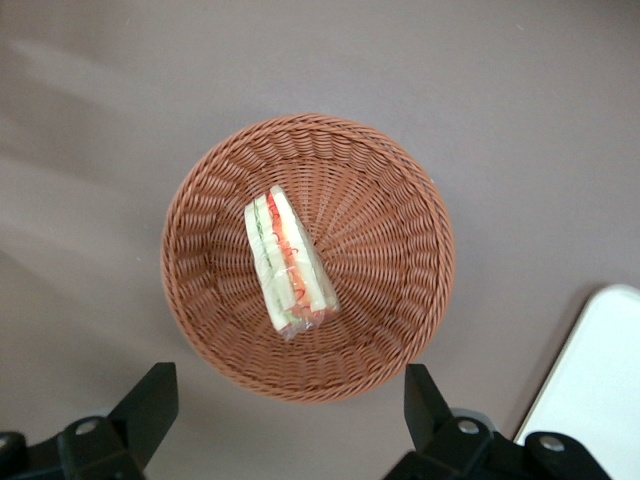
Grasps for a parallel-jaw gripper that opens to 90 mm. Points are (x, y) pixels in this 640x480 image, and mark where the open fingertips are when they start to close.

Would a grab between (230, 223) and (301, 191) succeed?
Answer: No

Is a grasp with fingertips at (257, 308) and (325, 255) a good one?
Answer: Yes

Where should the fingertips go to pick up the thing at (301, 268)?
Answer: [[249, 296], [328, 259]]

